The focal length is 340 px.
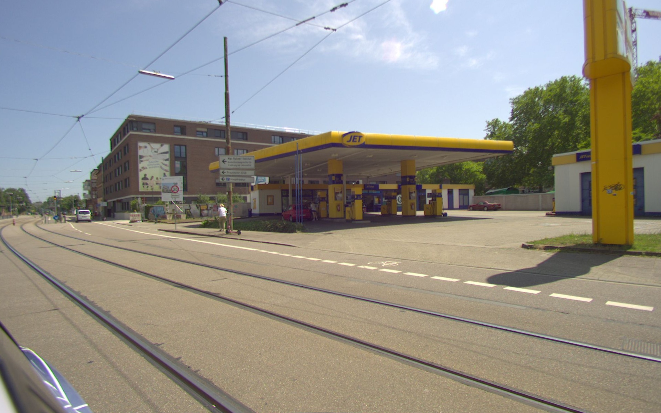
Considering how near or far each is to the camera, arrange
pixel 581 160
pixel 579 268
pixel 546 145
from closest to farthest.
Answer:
pixel 579 268, pixel 581 160, pixel 546 145

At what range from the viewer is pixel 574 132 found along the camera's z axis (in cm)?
4489

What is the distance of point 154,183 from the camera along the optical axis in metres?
60.4

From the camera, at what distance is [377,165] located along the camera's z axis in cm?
3127

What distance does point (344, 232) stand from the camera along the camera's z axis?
17.1 m

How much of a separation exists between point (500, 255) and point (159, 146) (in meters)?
63.0

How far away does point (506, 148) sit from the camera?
984 inches

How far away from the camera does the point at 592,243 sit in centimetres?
944

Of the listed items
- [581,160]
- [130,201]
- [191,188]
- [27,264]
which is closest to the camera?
[27,264]

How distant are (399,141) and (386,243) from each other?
10463 mm

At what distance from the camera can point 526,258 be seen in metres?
8.61

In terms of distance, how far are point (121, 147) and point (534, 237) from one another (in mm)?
71086

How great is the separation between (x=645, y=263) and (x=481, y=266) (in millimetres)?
3385

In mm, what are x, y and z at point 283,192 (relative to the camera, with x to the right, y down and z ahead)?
(-4710, -1409, 39077)

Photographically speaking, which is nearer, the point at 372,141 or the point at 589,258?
the point at 589,258

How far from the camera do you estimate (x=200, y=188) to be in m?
64.7

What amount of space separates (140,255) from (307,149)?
40.5 ft

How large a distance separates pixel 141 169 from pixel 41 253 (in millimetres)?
52328

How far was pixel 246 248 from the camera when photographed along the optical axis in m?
12.7

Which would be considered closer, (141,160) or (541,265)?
(541,265)

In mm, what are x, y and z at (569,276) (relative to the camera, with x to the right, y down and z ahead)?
(4752, 1346, 6681)

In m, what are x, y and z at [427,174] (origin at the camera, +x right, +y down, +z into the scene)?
(15.71, -4.58, 52.71)

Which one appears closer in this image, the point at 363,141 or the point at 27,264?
the point at 27,264
